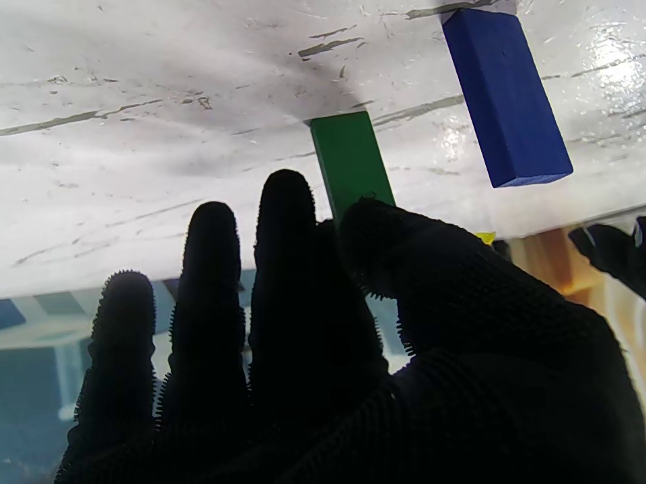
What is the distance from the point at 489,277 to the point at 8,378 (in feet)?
1.940

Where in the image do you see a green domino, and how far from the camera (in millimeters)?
(350, 162), 123 millimeters

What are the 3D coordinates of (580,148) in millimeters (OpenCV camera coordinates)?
(158, -58, 237)

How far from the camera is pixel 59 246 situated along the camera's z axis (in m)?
0.202

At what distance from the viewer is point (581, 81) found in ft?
0.476

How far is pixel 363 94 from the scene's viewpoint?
4.64 inches

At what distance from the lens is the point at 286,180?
0.106m

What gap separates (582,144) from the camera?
231 millimetres

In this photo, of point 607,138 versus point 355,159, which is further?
point 607,138

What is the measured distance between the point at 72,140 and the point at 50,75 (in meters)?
0.030

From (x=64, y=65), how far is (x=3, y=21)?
0.014m

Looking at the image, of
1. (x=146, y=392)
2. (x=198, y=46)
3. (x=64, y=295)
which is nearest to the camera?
(x=198, y=46)

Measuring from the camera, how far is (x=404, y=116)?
0.462ft

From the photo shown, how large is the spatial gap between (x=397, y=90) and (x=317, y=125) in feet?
0.091

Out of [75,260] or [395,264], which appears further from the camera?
[75,260]

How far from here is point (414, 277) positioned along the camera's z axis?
0.076m

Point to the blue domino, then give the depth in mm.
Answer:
[503, 100], 86 mm

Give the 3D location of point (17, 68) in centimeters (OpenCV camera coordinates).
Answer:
(-6.6, -3.8, 7.4)

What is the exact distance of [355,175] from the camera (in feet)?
0.402
